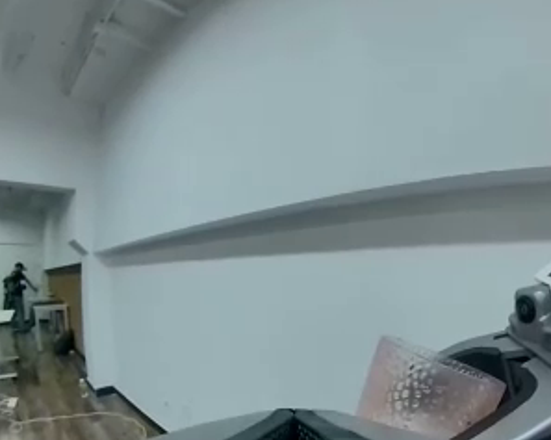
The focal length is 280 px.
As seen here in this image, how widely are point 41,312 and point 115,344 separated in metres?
3.257

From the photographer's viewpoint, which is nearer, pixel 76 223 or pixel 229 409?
pixel 229 409

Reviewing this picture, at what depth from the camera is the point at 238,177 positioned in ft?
3.856

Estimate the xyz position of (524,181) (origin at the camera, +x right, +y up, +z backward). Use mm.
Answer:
(649, 132, -599)

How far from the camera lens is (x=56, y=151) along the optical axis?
101.44 inches

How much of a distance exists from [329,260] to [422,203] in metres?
0.380

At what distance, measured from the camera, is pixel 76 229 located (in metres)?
2.615

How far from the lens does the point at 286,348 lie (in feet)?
3.515

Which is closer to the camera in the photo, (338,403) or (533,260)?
(533,260)

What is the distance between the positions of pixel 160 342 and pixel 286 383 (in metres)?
1.158

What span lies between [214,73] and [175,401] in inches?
80.60

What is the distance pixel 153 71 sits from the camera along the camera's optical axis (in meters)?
2.077

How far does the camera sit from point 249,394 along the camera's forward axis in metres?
1.172

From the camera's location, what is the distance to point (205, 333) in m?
1.453

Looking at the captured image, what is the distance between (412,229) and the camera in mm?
821

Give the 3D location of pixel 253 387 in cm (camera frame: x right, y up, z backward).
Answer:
(-11.4, -77.7, -116.4)

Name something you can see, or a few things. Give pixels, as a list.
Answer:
- cup (429,388)
